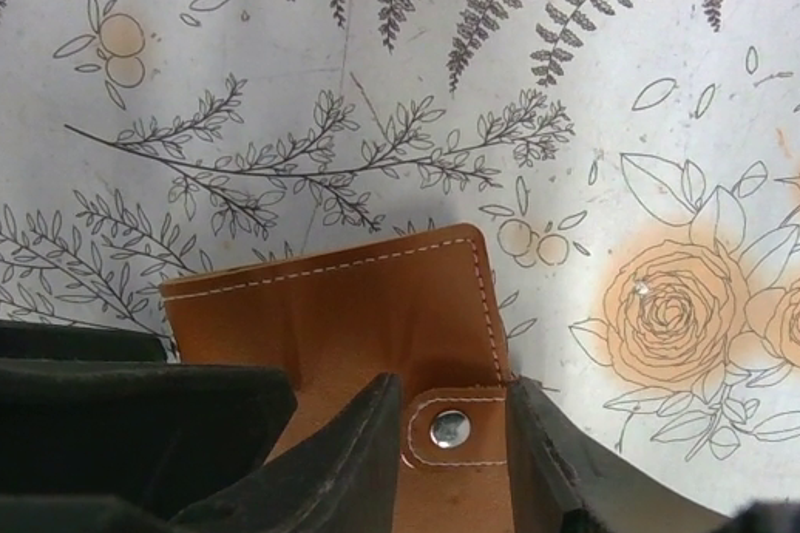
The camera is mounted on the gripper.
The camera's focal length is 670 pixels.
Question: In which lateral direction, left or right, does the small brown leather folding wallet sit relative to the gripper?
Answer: Left.

